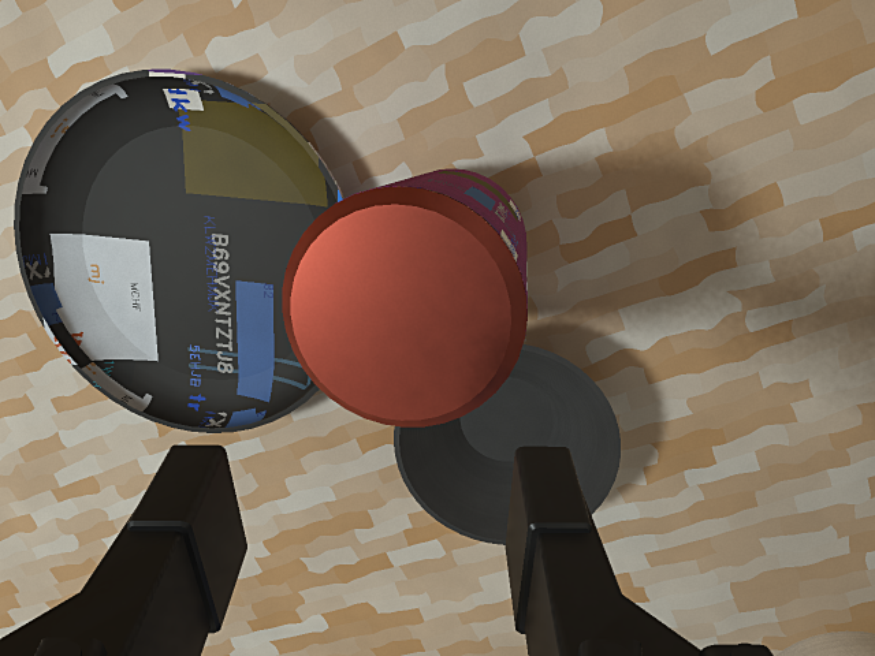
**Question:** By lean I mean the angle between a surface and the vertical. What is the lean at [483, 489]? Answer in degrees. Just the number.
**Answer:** 41

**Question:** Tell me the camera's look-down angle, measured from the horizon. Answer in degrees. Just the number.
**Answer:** 71

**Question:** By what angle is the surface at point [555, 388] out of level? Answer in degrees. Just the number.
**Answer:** 49

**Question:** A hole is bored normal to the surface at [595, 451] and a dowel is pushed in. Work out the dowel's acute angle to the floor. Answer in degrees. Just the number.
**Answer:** 40

